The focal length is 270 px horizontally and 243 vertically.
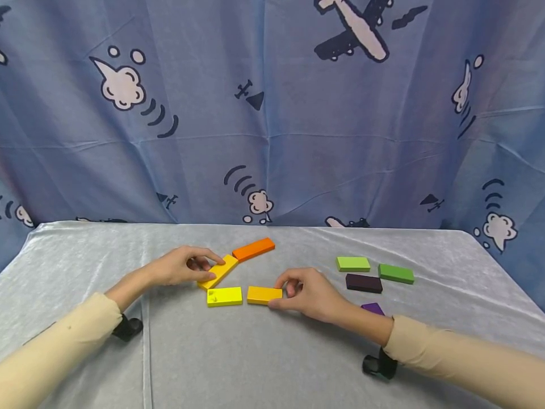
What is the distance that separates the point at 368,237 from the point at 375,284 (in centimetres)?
15.4

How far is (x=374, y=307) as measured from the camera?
48.2 cm

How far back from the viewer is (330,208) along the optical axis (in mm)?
635

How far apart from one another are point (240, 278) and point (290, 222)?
19.6cm

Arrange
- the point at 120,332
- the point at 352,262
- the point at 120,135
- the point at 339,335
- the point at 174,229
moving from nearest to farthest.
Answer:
the point at 120,332 → the point at 339,335 → the point at 120,135 → the point at 352,262 → the point at 174,229

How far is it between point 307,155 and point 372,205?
0.671ft

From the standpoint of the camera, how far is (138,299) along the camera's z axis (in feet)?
1.531

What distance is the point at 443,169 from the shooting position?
59.8 cm

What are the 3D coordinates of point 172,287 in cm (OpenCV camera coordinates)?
(-18.4, 17.0, 48.9)

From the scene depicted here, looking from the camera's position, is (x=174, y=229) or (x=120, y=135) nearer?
(x=120, y=135)

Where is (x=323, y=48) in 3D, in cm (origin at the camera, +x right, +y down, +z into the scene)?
(8.2, -28.2, 45.1)

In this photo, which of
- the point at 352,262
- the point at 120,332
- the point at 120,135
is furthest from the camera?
the point at 352,262

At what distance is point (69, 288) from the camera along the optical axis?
0.475 meters

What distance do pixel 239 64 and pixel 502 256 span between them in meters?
0.674

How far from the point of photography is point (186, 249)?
47.8 centimetres

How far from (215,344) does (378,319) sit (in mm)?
246

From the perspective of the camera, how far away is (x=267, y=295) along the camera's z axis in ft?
1.582

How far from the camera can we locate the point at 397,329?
34.9 centimetres

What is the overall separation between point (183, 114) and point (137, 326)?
0.405 meters

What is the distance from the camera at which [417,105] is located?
492mm

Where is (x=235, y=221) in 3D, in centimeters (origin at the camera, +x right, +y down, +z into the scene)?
(-8.8, 4.4, 64.1)

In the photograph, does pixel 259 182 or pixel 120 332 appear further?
pixel 259 182

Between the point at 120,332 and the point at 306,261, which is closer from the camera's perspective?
the point at 120,332
